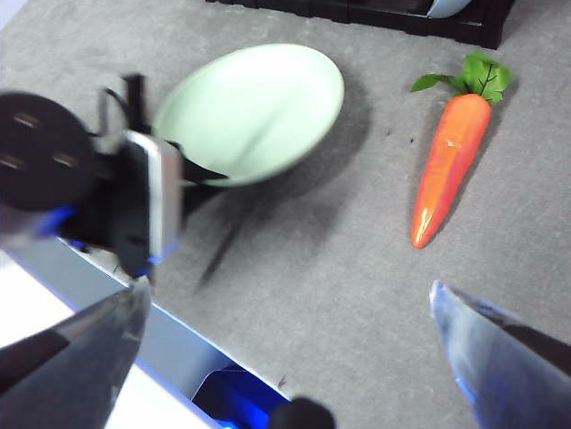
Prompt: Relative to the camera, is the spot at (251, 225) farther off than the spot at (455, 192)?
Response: yes

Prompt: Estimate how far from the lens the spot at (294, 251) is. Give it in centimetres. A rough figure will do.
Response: 38

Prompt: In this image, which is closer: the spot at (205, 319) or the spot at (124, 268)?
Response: spot at (124, 268)

